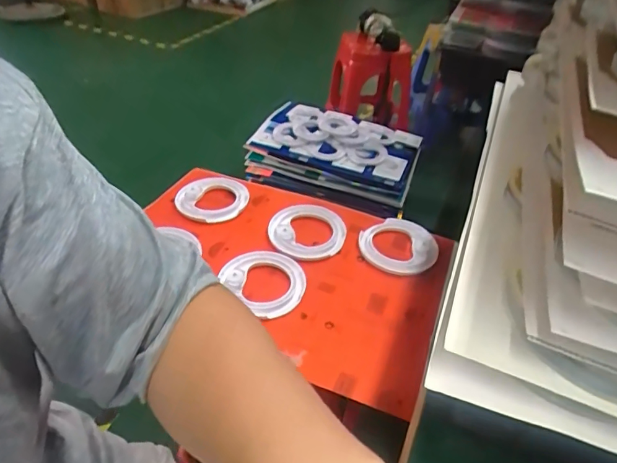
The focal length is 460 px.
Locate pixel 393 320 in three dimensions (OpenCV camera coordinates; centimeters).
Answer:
(12.5, 13.2, 67.5)

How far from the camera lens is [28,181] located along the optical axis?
0.697 ft

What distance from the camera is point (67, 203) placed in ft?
0.770

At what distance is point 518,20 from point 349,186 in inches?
32.24

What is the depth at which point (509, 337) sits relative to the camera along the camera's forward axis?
11.01 inches

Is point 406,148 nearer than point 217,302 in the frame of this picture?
No

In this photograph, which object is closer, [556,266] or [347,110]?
[556,266]

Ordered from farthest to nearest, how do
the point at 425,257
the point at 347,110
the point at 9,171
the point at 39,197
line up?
the point at 347,110, the point at 425,257, the point at 39,197, the point at 9,171

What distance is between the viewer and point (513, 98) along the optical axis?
0.590 metres

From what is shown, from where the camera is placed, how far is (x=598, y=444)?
0.836 ft

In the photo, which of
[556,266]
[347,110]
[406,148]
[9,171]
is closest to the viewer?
[9,171]

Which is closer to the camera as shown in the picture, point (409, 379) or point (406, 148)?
point (409, 379)

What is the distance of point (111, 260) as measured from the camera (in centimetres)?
25.5

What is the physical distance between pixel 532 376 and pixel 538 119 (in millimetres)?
301

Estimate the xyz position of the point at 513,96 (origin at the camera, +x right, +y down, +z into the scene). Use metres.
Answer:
(0.266, -0.174, 0.592)

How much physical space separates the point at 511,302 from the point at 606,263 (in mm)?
91

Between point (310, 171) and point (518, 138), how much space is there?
3.387 feet

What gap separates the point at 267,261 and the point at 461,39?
0.503m

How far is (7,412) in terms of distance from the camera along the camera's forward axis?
250mm

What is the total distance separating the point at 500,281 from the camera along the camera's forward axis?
32.2 cm

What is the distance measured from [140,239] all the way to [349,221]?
1.989 feet

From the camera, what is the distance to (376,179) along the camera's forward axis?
1.456 meters

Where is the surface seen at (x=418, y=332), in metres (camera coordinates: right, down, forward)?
(0.158, 0.144, 0.656)
